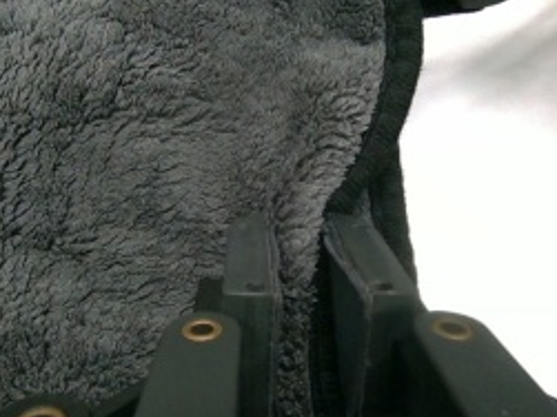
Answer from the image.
fabric position in the image: [52, 182]
the point at [43, 404] camera range (cm): 5.6
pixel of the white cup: Not visible.
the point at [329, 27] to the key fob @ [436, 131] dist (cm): No key fob in view.
